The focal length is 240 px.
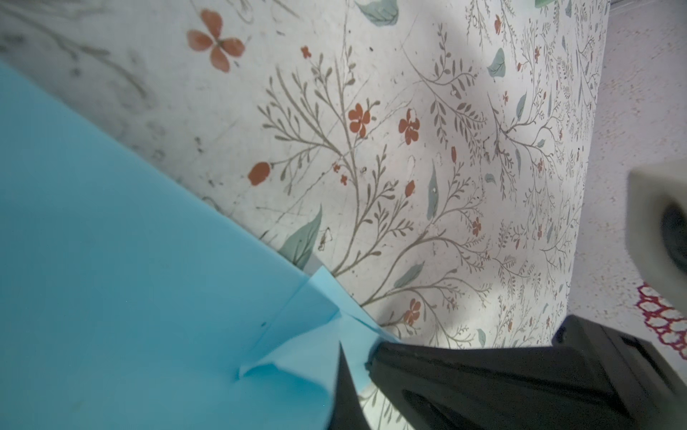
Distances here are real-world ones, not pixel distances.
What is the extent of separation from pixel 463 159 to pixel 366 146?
9.3 centimetres

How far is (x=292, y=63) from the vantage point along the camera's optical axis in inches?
3.25

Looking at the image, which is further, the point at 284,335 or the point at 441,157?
the point at 441,157

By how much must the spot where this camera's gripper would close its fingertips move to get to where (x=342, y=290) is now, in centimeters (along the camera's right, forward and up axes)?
(0.9, 0.9, 2.0)

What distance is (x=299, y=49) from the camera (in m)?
0.084

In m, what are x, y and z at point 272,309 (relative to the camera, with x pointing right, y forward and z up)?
(-0.017, 0.083, -0.031)

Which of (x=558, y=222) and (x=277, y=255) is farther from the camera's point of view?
(x=558, y=222)

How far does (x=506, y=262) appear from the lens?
0.228 meters

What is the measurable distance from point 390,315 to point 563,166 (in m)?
0.381

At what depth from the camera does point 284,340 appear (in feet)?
0.286

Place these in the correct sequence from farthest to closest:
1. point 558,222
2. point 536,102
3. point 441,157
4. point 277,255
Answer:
point 558,222
point 536,102
point 441,157
point 277,255

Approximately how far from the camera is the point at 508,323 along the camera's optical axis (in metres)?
0.247

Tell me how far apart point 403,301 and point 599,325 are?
83 millimetres

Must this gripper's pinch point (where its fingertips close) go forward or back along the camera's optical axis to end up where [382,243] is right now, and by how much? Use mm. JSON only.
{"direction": "forward", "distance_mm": 24}

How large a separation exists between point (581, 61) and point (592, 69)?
0.277 feet

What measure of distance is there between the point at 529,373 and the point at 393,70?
128 mm

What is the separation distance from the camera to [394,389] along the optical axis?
108mm

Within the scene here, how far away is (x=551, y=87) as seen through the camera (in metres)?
0.268

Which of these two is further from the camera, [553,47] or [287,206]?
[553,47]

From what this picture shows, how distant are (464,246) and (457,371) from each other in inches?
3.86

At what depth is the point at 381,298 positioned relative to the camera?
12.1cm

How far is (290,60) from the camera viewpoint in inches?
3.23

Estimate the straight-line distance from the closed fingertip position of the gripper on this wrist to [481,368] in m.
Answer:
0.064

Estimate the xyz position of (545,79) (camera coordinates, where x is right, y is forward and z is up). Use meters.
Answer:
(0.235, 0.253, 0.131)

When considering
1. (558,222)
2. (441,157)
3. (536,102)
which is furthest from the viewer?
(558,222)

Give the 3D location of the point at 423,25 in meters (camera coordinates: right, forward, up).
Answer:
(0.052, 0.124, 0.091)

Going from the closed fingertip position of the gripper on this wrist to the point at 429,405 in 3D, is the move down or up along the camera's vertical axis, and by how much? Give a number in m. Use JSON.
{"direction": "down", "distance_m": 0.029}
